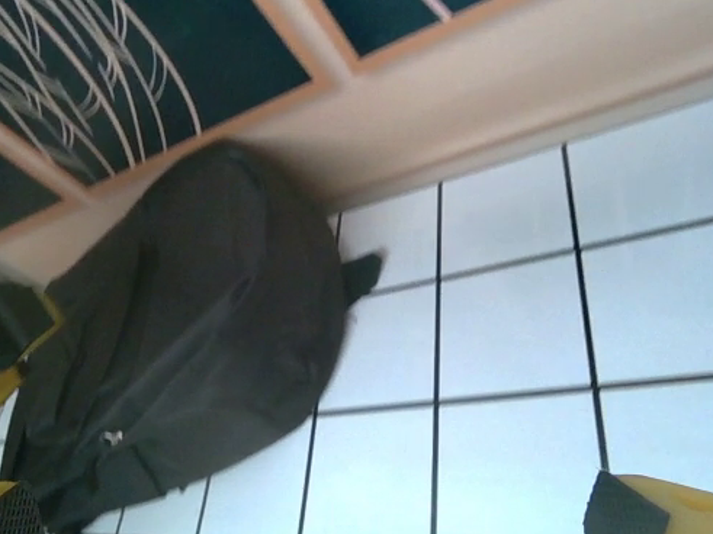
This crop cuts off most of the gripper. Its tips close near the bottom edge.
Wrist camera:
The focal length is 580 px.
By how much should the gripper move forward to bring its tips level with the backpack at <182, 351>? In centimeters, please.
27.6
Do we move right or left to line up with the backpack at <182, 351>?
left
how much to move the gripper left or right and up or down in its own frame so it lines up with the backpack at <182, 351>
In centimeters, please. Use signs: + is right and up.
(-8.5, -14.0)
